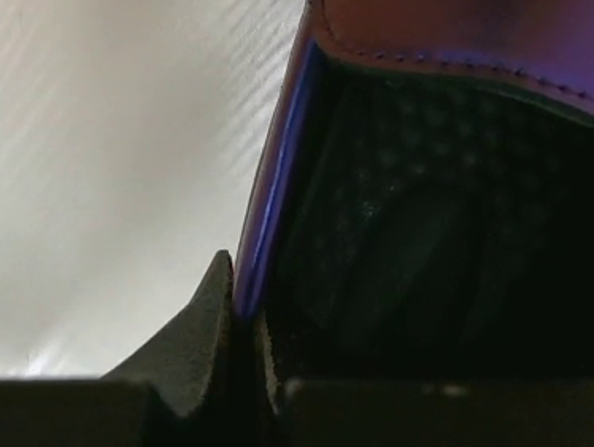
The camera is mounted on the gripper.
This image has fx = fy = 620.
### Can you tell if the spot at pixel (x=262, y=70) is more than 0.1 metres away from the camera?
yes

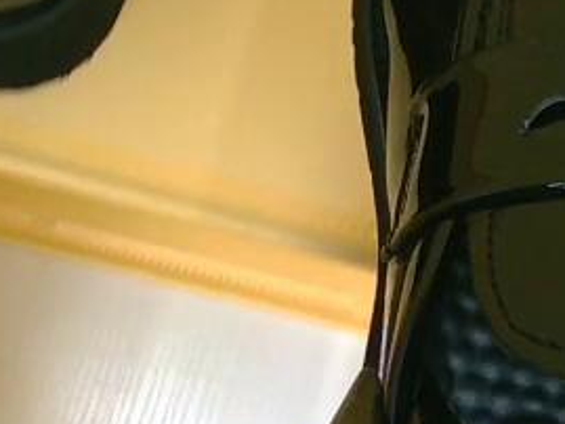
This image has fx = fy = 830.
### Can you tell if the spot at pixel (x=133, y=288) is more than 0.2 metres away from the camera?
yes

